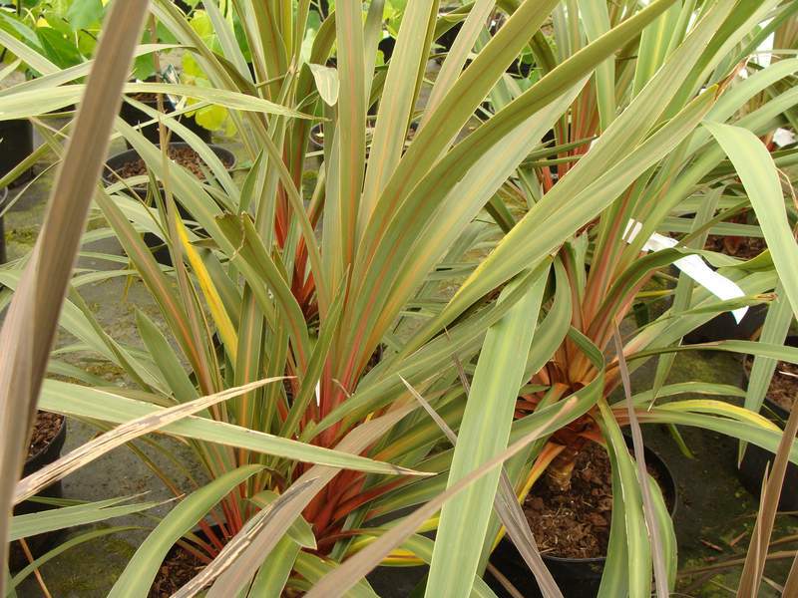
### Which lies at the greater depth: the plastic label tag at [691, 267] or the long strap-shaped leaf at [120, 440]? Reply in plain English.
When the plastic label tag at [691, 267] and the long strap-shaped leaf at [120, 440] are compared by camera distance, the farther is the plastic label tag.

### distance camera the green leaf at [195, 428]
Roughly is fine. Reply in plain English.
The green leaf at [195, 428] appears at a camera distance of 94 cm.

### Checking: how far is pixel [449, 120] from my camera right now? Roughly is fine. Reply in plain English.
From where the picture was taken, pixel [449, 120] is about 98 cm away.

### Depth estimate for pixel [521, 239], please. Roughly is fine. Reply in plain English.
From the lens, pixel [521, 239] is about 110 cm away.

### distance the plastic label tag at [691, 267] and pixel [521, 239]
Roughly is fine. Reply in plain English.
The segment joining the plastic label tag at [691, 267] and pixel [521, 239] has a length of 18 cm.

### How far back from the lens is pixel [488, 422]? Roughly is fine. Reply in plain English.
Relative to the camera, pixel [488, 422] sits at a depth of 99 cm.

### Pixel [65, 205] is how far from the camera? Roughly is fine. Reply in plain English.
Looking through the camera, pixel [65, 205] is about 59 cm away.

